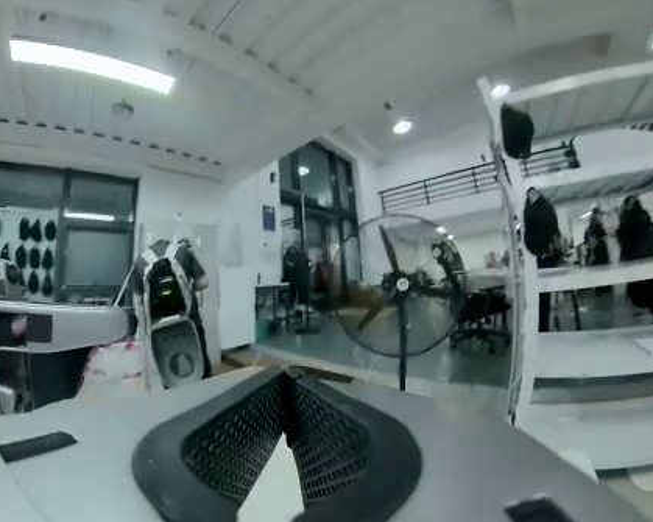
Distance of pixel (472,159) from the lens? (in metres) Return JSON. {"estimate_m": 5.883}
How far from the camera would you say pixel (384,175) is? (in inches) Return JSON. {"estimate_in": 299.7}
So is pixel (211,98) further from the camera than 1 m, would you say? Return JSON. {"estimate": true}
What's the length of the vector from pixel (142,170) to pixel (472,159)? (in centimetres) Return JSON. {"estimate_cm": 753.6}
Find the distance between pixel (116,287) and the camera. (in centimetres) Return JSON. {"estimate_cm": 220.0}
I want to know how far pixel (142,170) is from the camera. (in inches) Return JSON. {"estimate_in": 92.3}
